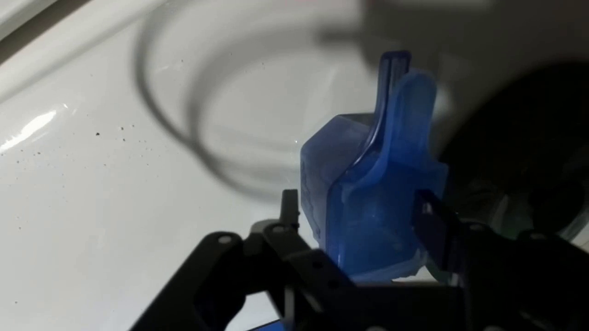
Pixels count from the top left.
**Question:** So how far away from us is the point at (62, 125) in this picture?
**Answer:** Close to 183 mm.

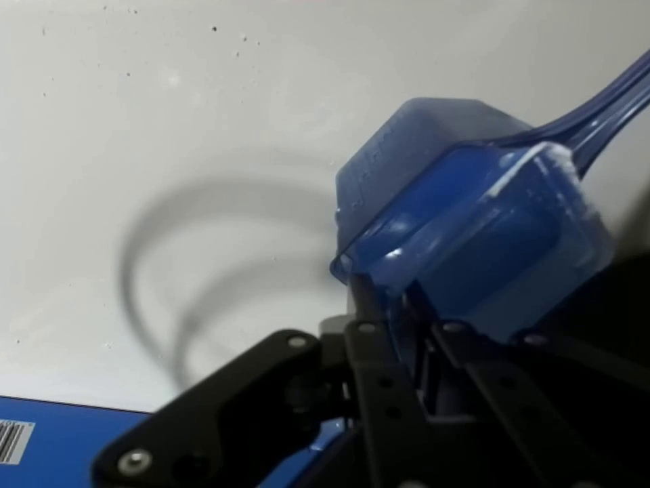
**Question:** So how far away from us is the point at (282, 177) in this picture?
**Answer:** Close to 234 mm.

